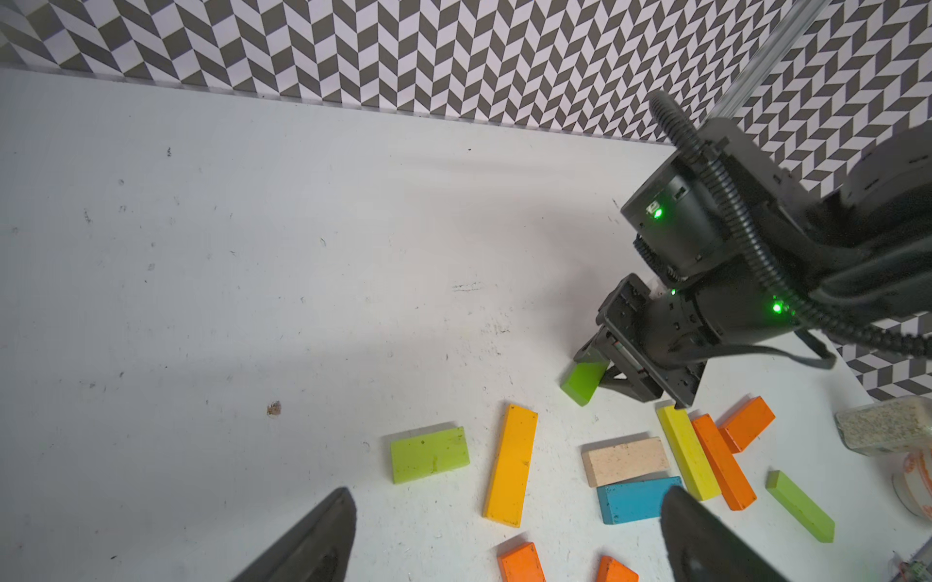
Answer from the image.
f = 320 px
how long is the thing, the green block @ (x=432, y=453)
Roughly is fine. Tell me briefly. Around 0.06 m, longest side.
Is it the beige block @ (x=616, y=463) or the green block @ (x=432, y=453) that's closer to the camera? Answer in a sentence. It looks like the green block is nearer.
Can you tell how far the yellow block @ (x=516, y=447) is from the camera? Roughly is fine. Answer in a sentence. I'd estimate 0.28 m.
